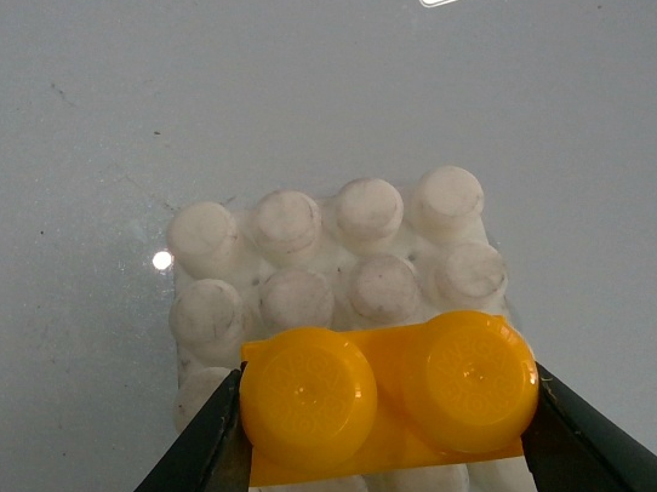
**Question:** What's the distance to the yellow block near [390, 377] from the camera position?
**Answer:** roughly 95mm

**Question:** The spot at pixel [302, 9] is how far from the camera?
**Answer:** roughly 260mm

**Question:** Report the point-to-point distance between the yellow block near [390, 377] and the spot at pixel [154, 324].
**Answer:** roughly 125mm

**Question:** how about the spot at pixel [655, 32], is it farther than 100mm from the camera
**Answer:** yes

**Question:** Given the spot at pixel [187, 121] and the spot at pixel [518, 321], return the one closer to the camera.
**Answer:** the spot at pixel [518, 321]

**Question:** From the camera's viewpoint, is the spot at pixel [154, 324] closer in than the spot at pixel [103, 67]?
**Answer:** yes

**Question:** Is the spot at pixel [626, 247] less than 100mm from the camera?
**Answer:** no

